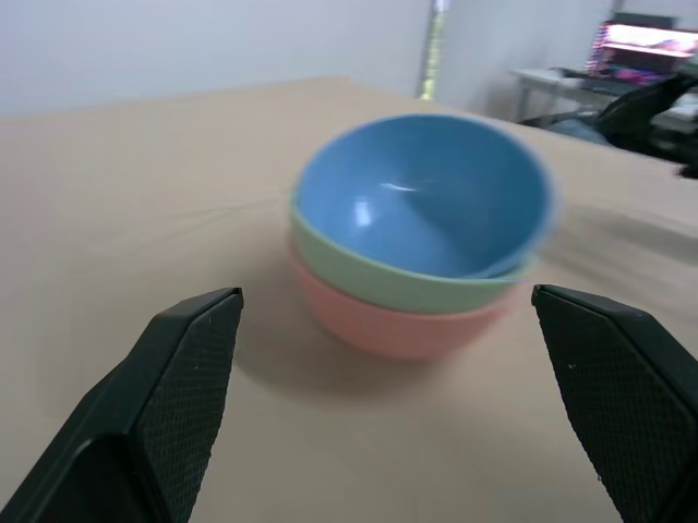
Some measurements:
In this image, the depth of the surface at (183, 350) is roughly 69 millimetres.
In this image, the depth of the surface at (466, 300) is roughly 191 millimetres.
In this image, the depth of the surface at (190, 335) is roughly 72 millimetres.
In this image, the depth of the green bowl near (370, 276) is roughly 189 millimetres.
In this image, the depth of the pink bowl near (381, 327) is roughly 205 millimetres.
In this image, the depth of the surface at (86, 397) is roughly 60 millimetres.
